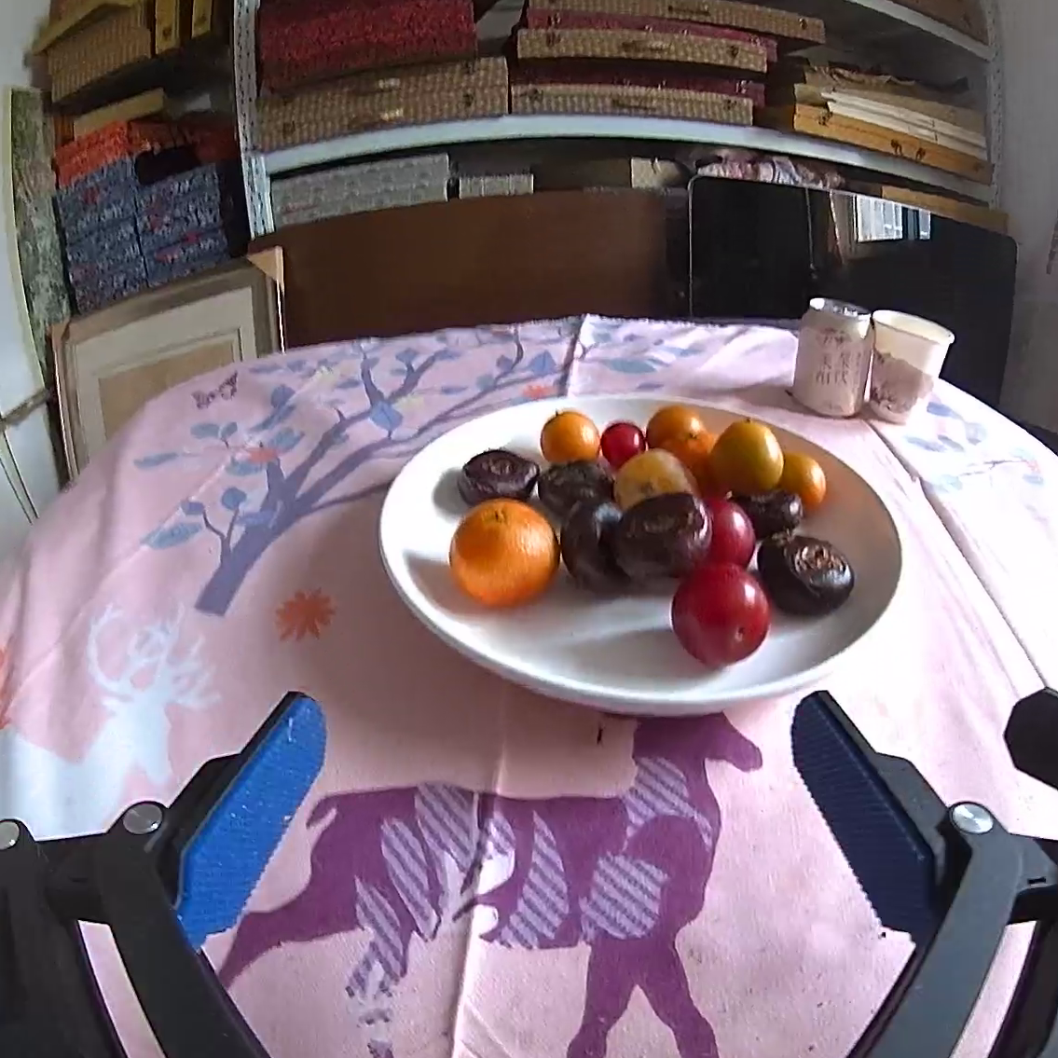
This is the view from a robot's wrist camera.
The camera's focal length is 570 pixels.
When the red plum is moved to the orange at <505, 549>, does it go right or left in the photo?
Answer: Left
Does the orange at <505, 549> stay within the width that fits between gripper fingers opened to 4 inches? Answer yes or no.
Answer: Yes
Does one of the fruits come in narrower than 3 inches? Answer yes or no.
Answer: Yes
